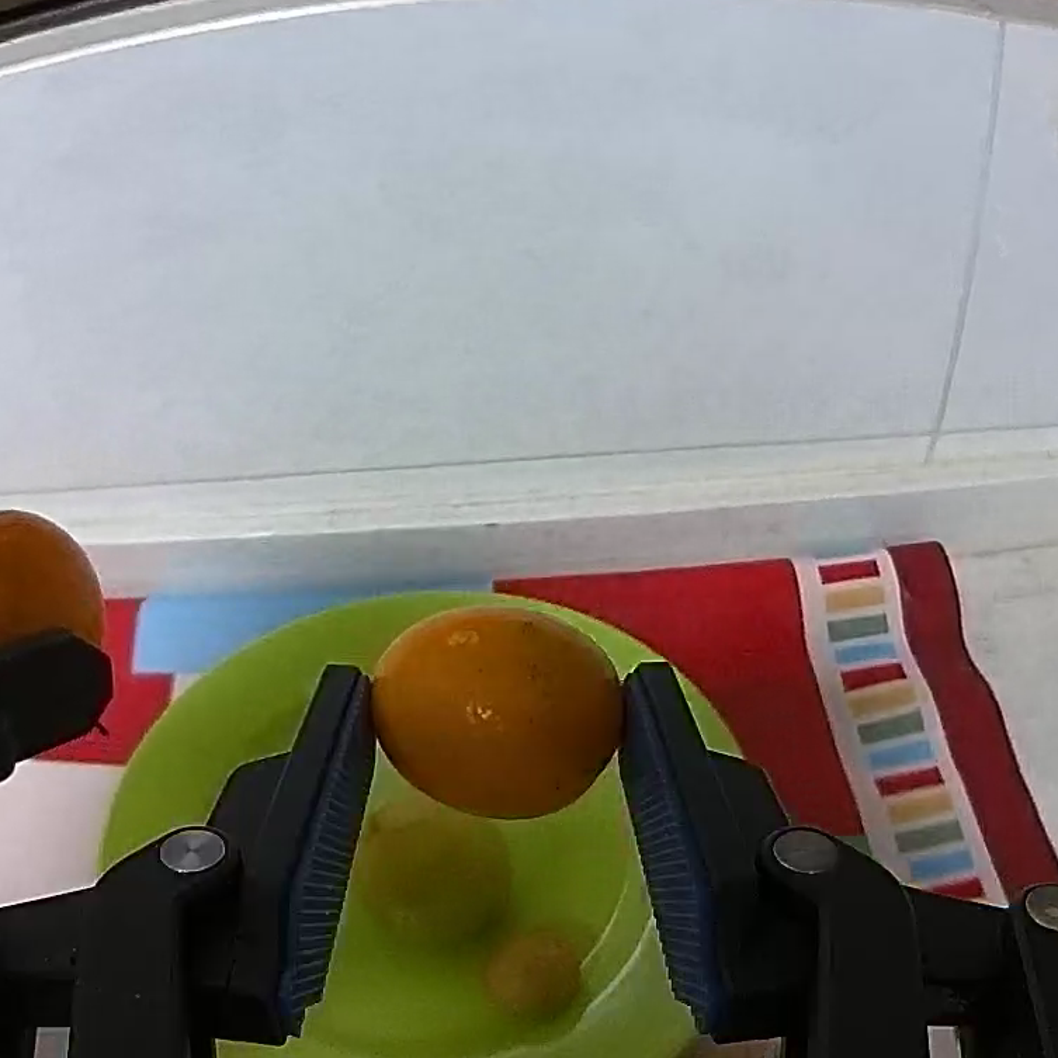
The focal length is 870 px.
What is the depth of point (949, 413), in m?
0.346
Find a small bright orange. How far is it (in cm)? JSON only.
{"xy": [495, 707], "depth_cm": 10.9}
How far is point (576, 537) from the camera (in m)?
0.355
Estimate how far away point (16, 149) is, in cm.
26.8
